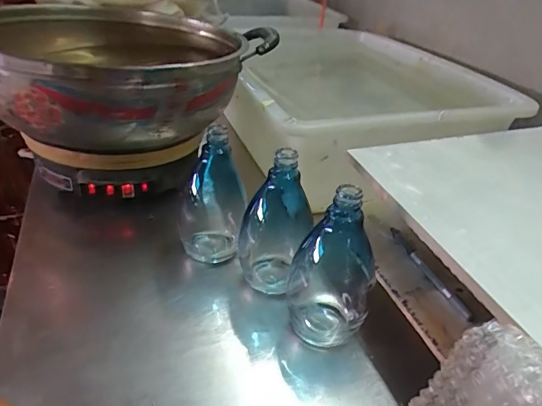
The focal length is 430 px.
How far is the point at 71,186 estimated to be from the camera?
1.709 feet

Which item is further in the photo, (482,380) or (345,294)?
(345,294)

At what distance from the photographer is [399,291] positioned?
0.37 metres

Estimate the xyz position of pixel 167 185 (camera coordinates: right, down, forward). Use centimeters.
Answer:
(-13.5, -2.3, 55.8)

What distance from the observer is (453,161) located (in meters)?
0.41

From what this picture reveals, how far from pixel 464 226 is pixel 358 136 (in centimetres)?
21.3

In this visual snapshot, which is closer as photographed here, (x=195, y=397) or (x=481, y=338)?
(x=481, y=338)

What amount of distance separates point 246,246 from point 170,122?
0.538ft

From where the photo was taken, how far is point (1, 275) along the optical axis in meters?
1.13

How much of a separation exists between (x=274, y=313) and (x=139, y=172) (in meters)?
0.24

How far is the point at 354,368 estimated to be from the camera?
36.9cm

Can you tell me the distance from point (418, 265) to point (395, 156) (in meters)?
0.11

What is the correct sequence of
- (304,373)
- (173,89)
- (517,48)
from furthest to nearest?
(517,48), (173,89), (304,373)

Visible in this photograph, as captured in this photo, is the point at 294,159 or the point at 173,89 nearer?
the point at 294,159

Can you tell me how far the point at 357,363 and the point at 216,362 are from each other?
12.2cm

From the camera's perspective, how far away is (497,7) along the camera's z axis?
29.68 inches

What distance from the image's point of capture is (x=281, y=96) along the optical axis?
2.930ft

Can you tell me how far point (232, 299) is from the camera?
1.402 feet

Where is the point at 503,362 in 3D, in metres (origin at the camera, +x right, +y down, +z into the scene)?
(0.120, 0.083, 0.221)

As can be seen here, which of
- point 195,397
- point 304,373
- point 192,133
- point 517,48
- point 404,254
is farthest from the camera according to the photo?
point 517,48

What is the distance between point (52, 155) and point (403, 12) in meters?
0.91

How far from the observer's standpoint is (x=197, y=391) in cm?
32.9

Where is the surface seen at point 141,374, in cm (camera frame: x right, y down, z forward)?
(-10.3, 13.7, 34.1)
